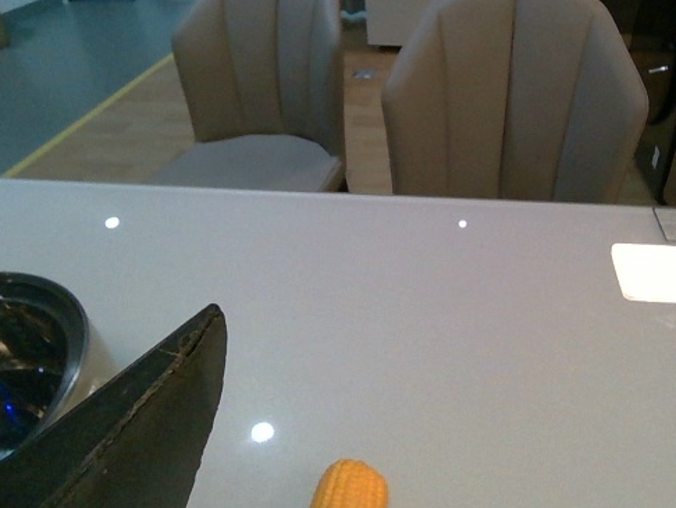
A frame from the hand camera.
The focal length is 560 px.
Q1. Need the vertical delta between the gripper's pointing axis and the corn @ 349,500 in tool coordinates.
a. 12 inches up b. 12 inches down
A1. b.

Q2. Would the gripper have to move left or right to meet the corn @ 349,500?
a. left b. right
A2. a.

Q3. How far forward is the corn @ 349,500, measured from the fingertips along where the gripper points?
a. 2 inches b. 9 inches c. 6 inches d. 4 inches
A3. c.

